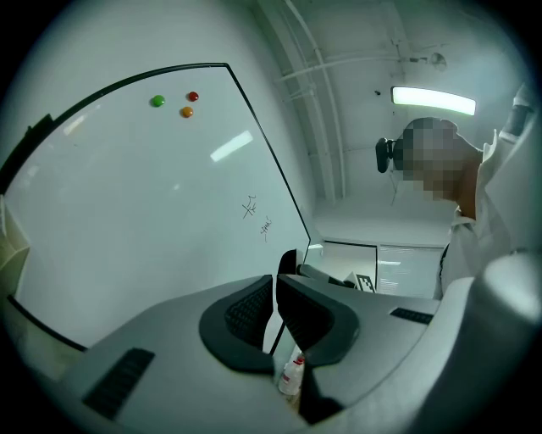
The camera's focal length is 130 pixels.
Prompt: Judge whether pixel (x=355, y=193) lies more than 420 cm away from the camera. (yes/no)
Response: no

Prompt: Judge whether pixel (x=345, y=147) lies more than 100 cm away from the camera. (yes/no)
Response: yes

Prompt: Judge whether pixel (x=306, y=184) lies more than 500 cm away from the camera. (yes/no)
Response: no

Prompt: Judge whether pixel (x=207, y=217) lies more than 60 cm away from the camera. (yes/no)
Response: no

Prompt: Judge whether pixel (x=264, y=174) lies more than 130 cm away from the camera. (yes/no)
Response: no

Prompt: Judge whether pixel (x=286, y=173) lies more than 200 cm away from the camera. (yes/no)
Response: no

